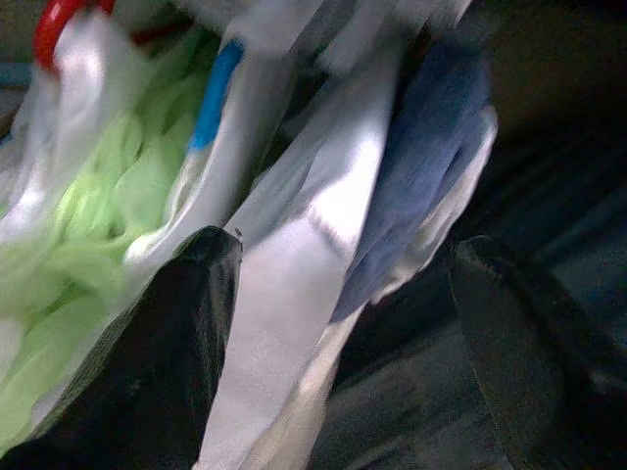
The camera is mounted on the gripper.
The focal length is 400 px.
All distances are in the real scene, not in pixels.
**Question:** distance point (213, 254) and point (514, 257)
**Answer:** 6.3 centimeters

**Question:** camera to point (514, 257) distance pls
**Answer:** 8.3 centimeters

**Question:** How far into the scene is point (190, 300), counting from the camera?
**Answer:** 6.8 centimeters

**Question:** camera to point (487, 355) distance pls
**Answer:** 8.5 centimeters

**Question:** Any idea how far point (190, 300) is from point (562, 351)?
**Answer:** 6.0 centimeters

